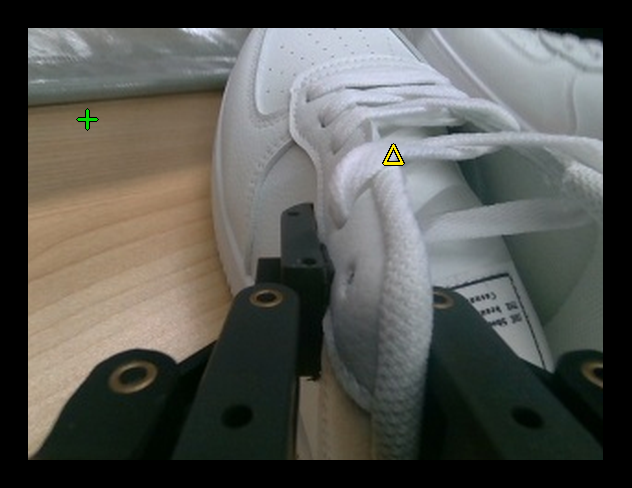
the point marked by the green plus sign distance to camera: 0.188 m
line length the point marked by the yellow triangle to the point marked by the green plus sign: 0.159 m
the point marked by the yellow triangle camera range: 0.104 m
